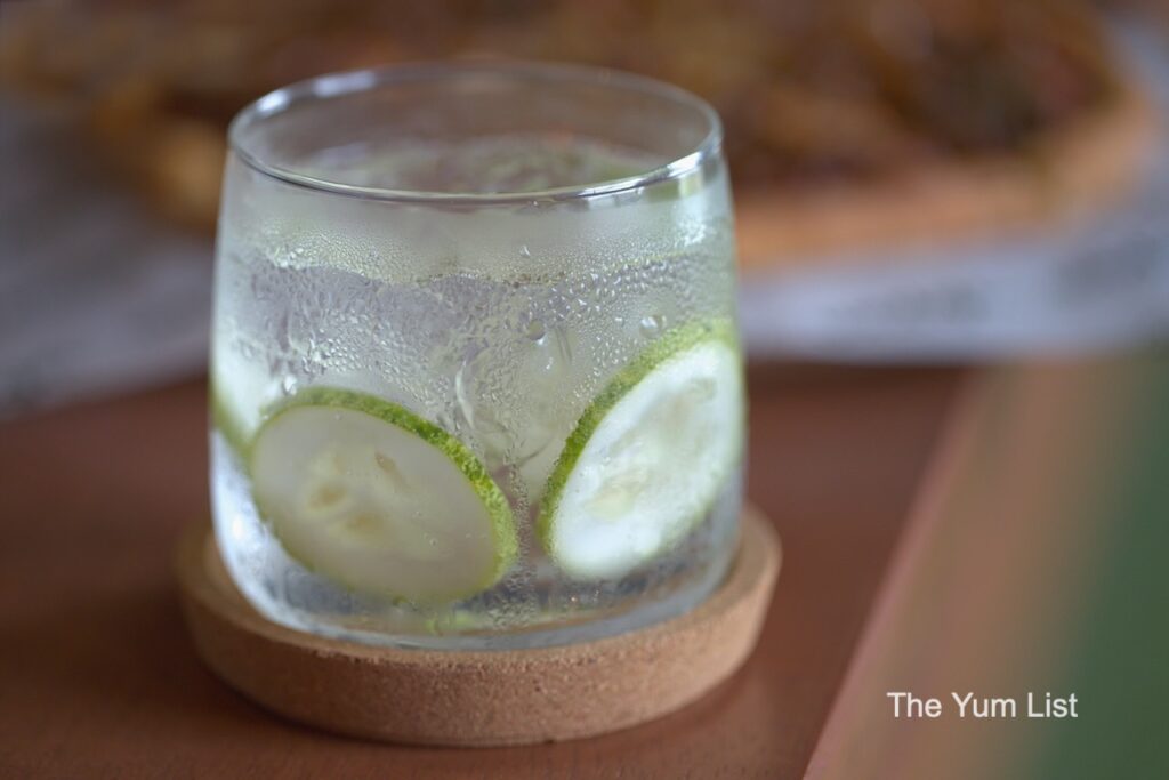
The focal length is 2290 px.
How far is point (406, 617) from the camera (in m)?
0.372
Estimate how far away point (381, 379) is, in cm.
35.9
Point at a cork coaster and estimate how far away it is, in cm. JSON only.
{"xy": [477, 677], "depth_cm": 36.9}
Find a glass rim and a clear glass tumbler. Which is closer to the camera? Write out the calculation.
Glass rim: at (456, 70), depth ≈ 41.9 cm
Clear glass tumbler: at (474, 358), depth ≈ 35.7 cm
Comparison: 35.7 < 41.9
Closer to the camera: clear glass tumbler
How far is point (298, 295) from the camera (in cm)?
36.6
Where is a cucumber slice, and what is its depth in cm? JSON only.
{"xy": [380, 499], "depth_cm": 36.3}
